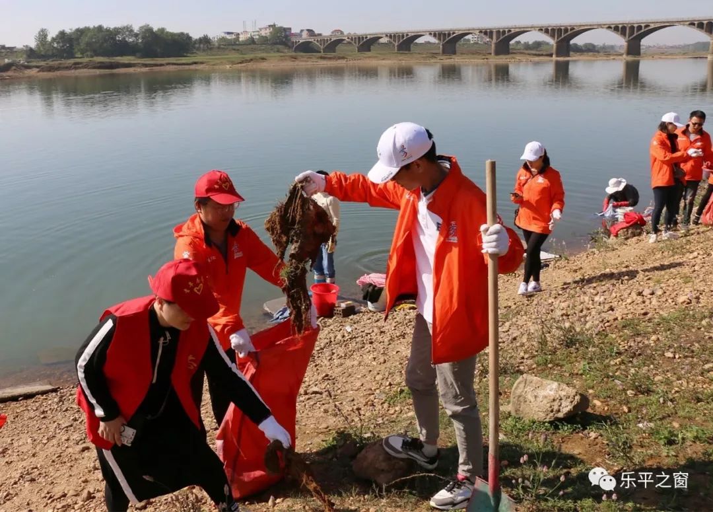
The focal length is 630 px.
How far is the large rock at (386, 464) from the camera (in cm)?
390.0
